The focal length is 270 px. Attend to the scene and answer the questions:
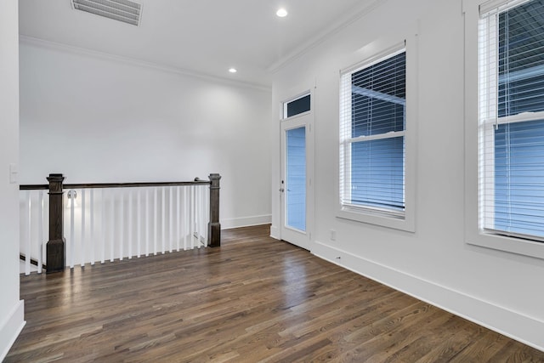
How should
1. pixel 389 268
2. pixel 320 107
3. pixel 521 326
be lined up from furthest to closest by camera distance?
pixel 320 107
pixel 389 268
pixel 521 326

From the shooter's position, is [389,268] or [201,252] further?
[201,252]

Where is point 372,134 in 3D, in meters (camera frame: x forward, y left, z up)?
(3.08, -1.17, 0.54)

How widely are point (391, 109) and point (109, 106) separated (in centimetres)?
449

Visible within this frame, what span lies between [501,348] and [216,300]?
2.20 metres

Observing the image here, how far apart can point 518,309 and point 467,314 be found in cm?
36

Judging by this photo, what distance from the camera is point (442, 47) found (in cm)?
235

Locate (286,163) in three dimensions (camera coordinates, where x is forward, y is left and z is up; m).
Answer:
(4.55, -0.24, 0.30)

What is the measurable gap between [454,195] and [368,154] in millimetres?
1060

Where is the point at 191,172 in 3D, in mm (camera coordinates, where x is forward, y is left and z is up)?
(5383, 1622, 172)

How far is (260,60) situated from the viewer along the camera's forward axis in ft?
15.4

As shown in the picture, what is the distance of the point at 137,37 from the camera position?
3.92 metres

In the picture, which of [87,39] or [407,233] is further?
[87,39]

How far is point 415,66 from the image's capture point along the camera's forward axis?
2570 millimetres

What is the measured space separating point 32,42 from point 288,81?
12.9ft

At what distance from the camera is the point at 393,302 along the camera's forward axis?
8.09ft

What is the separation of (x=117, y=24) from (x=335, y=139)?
328cm

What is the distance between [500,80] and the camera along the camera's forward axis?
205cm

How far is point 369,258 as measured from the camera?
3.07 meters

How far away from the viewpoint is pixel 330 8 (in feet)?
10.3

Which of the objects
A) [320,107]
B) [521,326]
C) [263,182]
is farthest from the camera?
[263,182]

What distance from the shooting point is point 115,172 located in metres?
4.65

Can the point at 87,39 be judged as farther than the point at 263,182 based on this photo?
No
